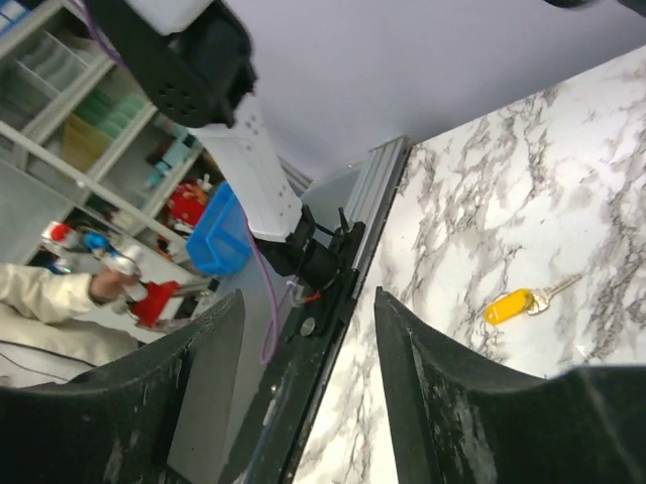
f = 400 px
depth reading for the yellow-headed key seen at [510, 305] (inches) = 14.4
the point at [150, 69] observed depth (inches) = 12.2
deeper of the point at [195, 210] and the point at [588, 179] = point at [195, 210]
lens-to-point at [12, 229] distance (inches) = 79.0
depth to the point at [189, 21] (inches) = 11.2
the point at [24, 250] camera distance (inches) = 80.0
